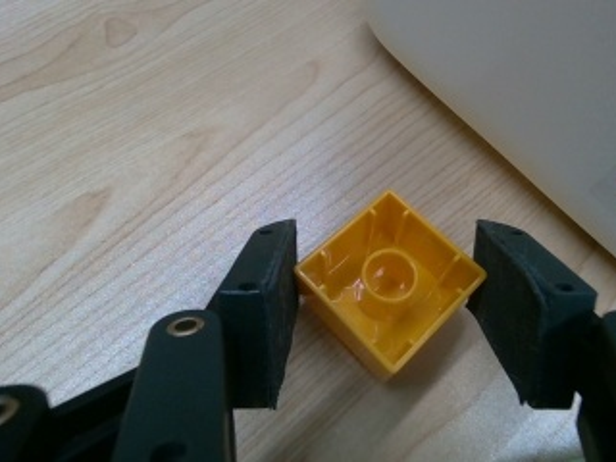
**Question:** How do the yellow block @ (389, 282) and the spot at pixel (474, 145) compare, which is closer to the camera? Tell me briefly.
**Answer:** Going with the yellow block @ (389, 282).

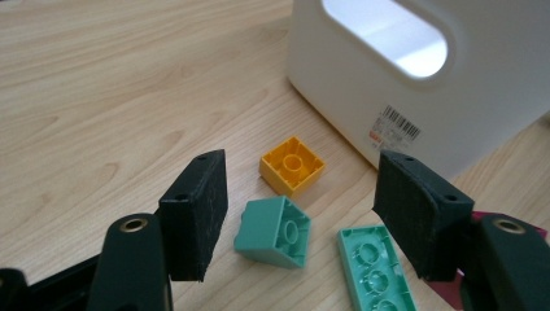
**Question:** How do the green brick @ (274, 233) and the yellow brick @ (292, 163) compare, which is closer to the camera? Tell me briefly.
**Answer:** Going with the green brick.

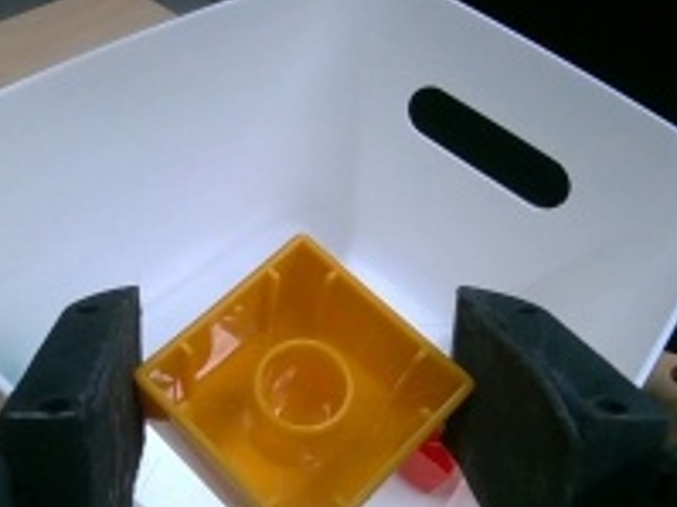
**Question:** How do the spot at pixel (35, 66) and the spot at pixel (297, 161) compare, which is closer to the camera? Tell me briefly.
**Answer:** Going with the spot at pixel (297, 161).

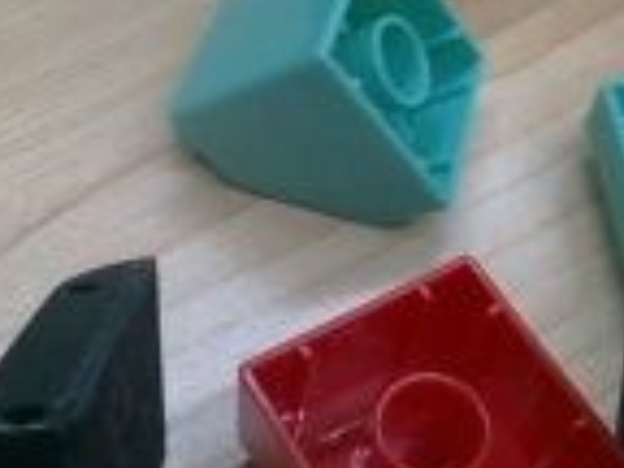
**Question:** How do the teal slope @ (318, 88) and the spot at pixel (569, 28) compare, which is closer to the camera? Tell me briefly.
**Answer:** Going with the teal slope @ (318, 88).

